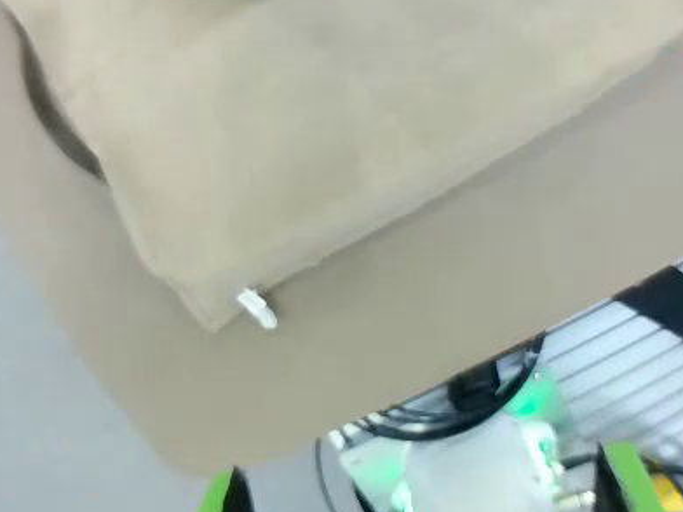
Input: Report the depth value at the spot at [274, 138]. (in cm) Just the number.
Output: 39.3
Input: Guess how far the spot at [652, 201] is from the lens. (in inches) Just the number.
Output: 16.3
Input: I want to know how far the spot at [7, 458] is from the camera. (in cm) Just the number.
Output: 166.1
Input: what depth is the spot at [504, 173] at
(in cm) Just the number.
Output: 41.0
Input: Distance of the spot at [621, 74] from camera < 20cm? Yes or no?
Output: no
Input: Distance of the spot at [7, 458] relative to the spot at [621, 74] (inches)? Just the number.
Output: 74.8
